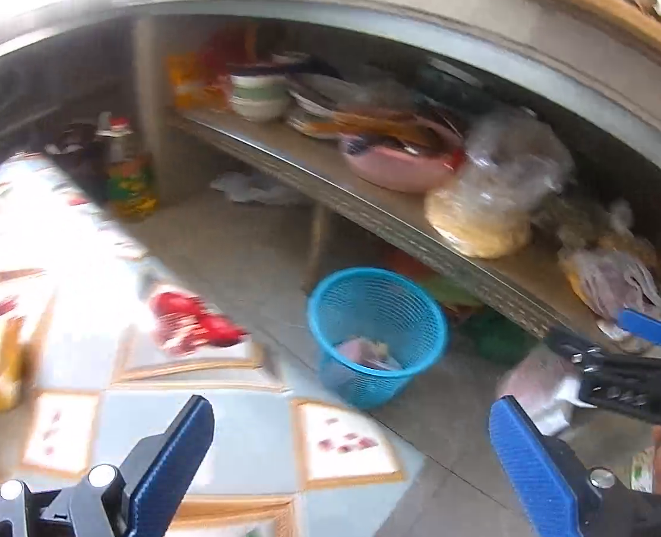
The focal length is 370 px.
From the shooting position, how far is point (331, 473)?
7.58 inches

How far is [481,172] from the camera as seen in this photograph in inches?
19.41

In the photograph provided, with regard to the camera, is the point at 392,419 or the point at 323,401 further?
the point at 392,419

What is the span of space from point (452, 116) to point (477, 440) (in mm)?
711

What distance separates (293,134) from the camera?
82.1 centimetres

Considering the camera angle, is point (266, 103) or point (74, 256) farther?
point (266, 103)

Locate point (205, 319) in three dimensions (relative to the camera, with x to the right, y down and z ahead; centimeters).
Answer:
(-9.9, 3.9, 27.6)

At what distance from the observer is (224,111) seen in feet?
2.973

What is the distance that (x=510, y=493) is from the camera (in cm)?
60.2

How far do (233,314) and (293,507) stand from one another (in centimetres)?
72.7

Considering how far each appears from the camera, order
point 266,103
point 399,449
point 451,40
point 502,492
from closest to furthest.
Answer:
point 399,449 < point 451,40 < point 502,492 < point 266,103

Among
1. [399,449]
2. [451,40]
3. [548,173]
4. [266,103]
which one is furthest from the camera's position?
[266,103]

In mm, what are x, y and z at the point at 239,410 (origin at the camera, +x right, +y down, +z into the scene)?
(-60, 90, 217)

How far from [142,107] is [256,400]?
106.8cm

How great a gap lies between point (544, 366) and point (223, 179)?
3.773 ft

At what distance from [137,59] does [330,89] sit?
1.966ft

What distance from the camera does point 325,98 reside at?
673mm

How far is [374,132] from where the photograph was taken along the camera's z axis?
25.23 inches

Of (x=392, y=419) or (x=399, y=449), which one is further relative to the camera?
(x=392, y=419)

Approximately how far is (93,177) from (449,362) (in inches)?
48.33

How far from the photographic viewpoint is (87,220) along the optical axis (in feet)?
1.152

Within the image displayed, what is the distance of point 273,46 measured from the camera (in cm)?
107.0

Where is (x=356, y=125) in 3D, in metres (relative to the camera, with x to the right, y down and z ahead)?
(0.045, -0.264, 0.635)
